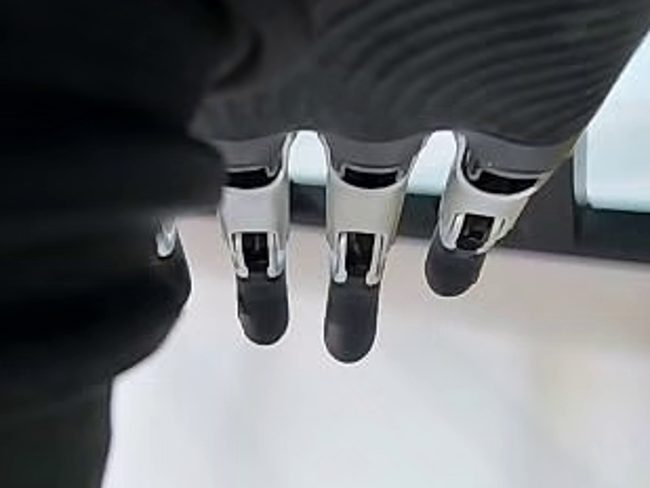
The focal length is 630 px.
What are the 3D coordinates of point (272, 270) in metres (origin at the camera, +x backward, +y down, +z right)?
(-0.147, 0.006, -0.012)

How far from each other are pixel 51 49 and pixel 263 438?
15.66 inches

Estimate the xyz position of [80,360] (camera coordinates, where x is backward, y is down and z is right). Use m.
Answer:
(-0.054, 0.010, -0.021)

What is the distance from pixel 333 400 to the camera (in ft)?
1.344

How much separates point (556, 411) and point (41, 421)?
0.349m

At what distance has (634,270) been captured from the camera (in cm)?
37.1

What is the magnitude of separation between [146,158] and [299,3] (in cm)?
2.1

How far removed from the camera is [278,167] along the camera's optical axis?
0.120 meters

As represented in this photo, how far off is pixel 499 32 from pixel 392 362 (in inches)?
13.68

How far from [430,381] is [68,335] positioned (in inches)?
14.09

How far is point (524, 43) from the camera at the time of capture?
75 millimetres

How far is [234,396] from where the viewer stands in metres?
0.439

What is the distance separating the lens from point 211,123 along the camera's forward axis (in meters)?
0.083

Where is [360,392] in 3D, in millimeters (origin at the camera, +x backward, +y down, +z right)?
(-406, 96, 23)

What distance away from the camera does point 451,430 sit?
374 millimetres

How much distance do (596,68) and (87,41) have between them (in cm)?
5.8

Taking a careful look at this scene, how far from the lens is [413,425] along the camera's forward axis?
0.384 meters

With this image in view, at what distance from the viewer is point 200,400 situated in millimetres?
447
